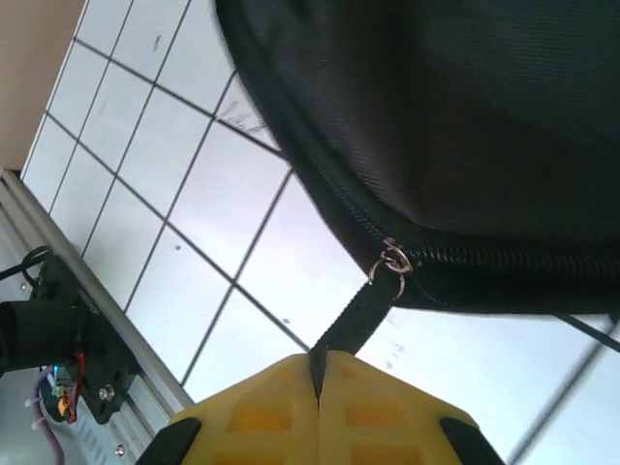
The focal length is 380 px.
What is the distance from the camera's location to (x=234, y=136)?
0.304 metres

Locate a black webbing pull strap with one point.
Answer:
(354, 314)

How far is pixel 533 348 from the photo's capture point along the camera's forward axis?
18.2 centimetres

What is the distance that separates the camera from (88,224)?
0.408m

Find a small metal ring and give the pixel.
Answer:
(392, 260)

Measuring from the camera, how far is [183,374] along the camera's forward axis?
306mm

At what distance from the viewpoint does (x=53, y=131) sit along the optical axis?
477 mm

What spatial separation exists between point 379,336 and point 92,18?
1.630ft

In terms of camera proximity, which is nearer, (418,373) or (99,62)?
(418,373)

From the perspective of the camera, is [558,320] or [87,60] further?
[87,60]

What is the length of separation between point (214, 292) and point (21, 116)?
1.455 feet

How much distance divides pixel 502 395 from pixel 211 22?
35.6 cm

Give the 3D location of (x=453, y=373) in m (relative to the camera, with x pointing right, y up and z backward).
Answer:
(0.075, -0.072, -0.199)

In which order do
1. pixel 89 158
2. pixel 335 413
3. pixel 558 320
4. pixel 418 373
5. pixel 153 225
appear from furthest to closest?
pixel 89 158 → pixel 153 225 → pixel 418 373 → pixel 558 320 → pixel 335 413

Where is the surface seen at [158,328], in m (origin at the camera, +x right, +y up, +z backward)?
(-0.130, -0.079, -0.328)

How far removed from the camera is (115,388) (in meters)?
0.334

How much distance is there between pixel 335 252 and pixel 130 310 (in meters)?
0.220

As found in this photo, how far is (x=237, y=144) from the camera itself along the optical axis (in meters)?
0.302

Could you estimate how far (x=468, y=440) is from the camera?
0.056 m
